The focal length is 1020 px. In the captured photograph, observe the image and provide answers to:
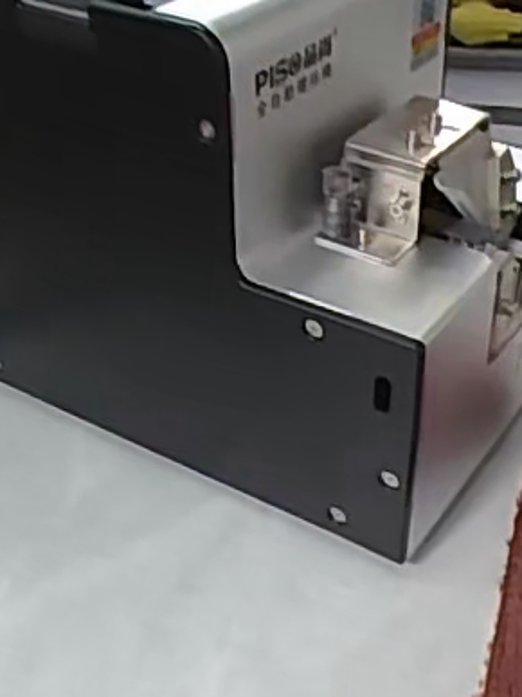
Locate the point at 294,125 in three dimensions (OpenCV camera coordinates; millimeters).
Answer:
(10, -64, 290)

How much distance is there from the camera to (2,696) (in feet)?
0.871

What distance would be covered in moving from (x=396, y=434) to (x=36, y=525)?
0.387ft

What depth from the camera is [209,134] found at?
24.8 centimetres

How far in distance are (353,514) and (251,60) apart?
0.126m

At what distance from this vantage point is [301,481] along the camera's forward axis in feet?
0.953

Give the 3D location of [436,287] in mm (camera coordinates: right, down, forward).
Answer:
(46, -16, 266)

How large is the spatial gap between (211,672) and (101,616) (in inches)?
1.44

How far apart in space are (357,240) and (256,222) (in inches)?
1.13

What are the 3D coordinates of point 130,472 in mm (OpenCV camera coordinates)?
(-41, 39, 324)

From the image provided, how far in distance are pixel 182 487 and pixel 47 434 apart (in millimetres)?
54

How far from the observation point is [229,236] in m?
0.265

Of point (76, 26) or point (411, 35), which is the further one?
point (411, 35)

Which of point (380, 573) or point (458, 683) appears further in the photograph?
point (380, 573)

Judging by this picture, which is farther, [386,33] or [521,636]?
[386,33]

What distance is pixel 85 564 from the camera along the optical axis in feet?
0.985

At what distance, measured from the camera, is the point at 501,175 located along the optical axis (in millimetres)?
295

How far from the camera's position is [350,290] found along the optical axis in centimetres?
26.3

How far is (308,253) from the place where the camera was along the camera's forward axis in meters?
0.281

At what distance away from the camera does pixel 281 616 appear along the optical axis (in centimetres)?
28.1
